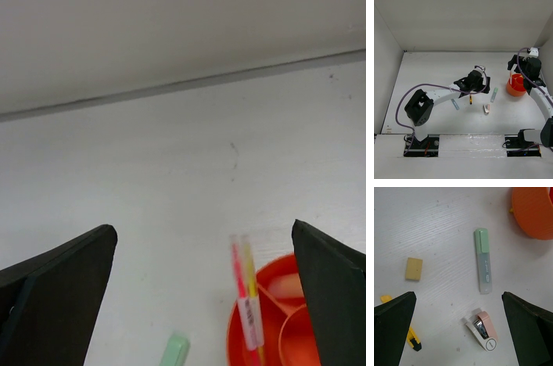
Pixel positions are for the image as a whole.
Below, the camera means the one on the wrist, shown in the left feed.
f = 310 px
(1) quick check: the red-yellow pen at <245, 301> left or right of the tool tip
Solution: Right
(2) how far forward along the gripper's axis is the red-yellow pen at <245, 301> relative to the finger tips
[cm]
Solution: 1.1cm
